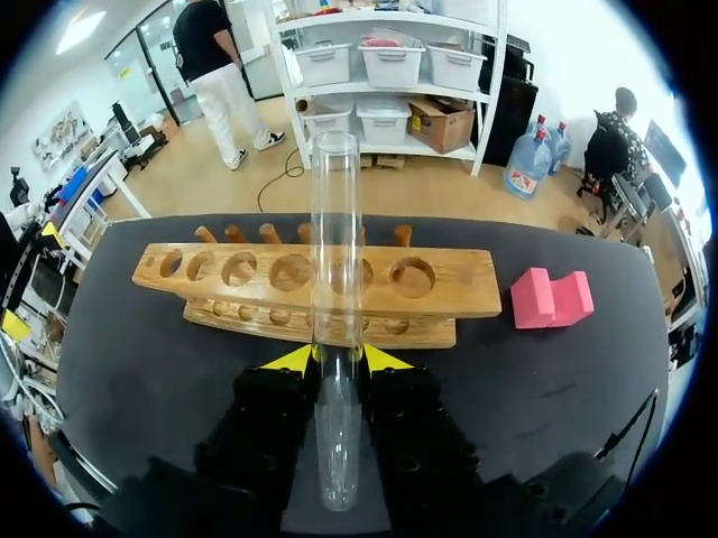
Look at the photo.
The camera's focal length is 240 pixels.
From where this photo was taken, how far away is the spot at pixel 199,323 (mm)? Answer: 191 mm.
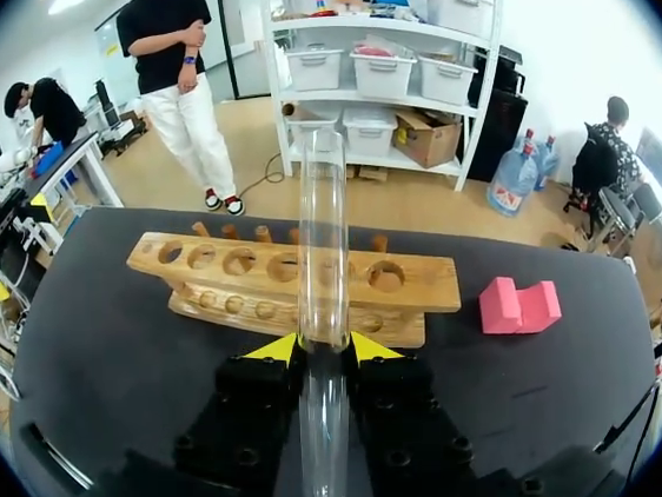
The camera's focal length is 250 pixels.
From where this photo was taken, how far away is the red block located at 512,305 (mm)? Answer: 171 mm.
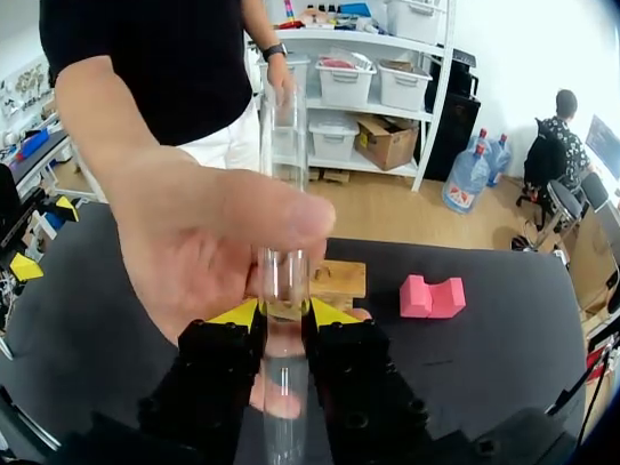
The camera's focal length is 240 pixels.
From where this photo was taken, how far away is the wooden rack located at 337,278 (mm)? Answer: 223 mm.
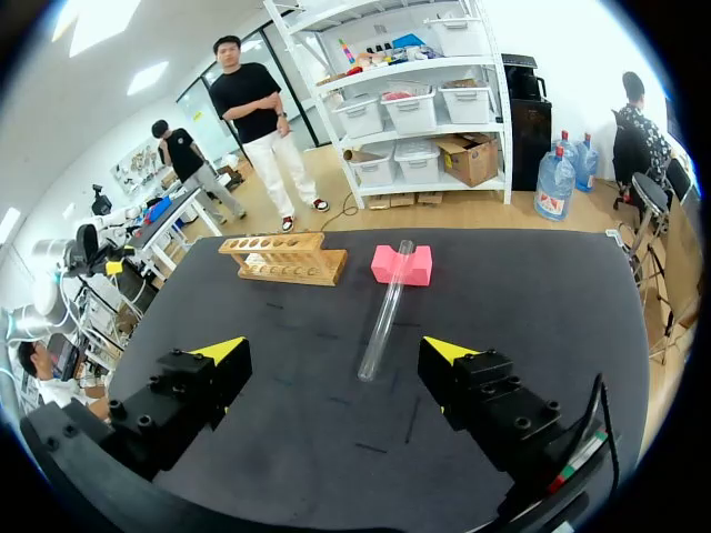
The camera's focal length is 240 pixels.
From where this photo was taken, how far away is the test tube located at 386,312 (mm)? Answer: 292 mm.
